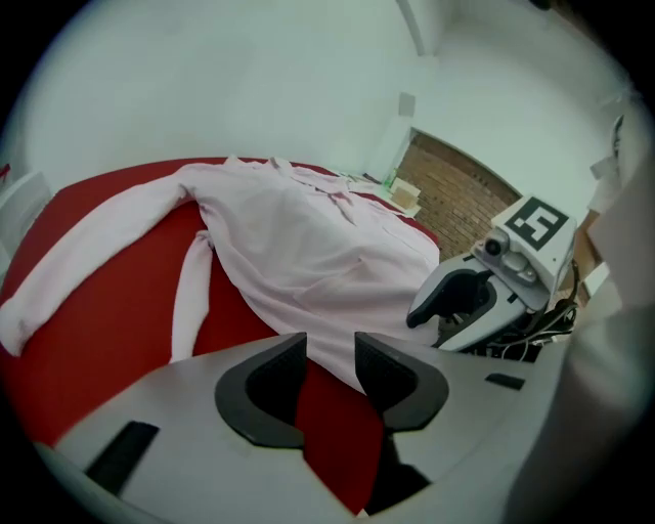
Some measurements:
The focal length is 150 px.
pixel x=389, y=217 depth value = 48.1 centimeters.
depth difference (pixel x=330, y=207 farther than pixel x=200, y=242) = 22.5 centimeters.
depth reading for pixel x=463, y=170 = 106.5 centimeters.
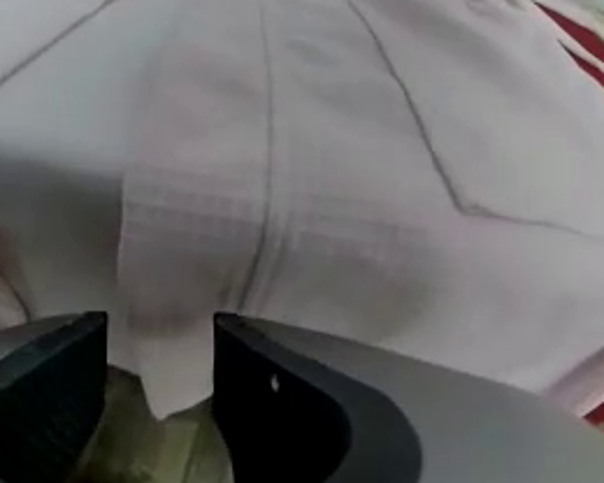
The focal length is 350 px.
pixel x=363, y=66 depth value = 14.6 centimeters.
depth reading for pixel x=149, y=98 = 9.8 centimeters.
